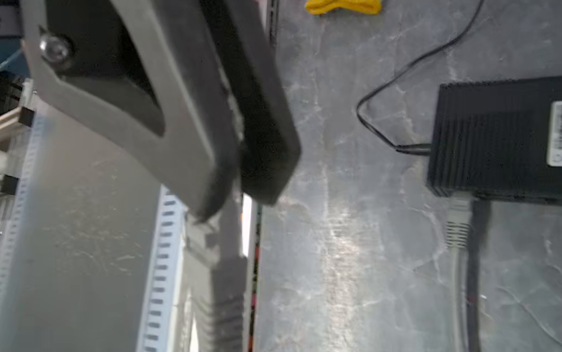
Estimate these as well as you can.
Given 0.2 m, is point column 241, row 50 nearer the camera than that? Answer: Yes
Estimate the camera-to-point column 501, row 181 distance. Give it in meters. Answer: 0.236 m
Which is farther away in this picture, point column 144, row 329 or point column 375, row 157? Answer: Point column 144, row 329
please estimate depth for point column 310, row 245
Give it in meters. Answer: 0.312 m
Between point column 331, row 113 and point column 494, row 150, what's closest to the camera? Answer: Point column 494, row 150
